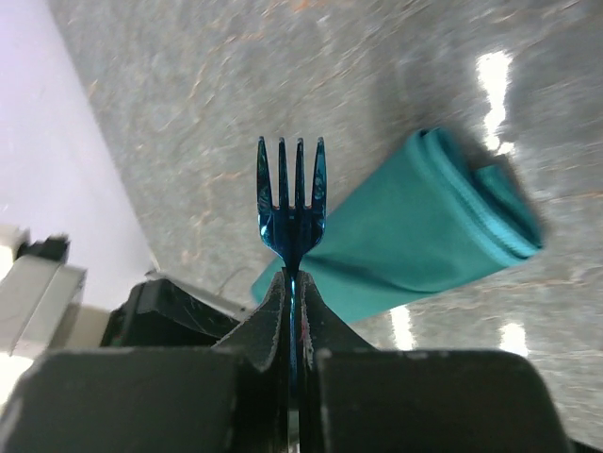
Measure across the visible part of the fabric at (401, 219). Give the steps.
Physical span ≈ 8.8 cm
Opposite edges: (371, 175), (450, 288)
Span in the image = √((450 - 371)² + (288 - 175)²) = 138 px
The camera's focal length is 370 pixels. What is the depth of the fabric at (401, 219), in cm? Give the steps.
Depth = focal length × physical span / span in the image = 370 × 8.8 / 138 = 23.6 cm
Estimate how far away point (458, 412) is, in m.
0.03
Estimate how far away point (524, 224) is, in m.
0.19
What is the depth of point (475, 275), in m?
0.21
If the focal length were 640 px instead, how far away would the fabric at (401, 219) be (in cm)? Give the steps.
Depth = focal length × physical span / span in the image = 640 × 8.8 / 138 = 40.8 cm
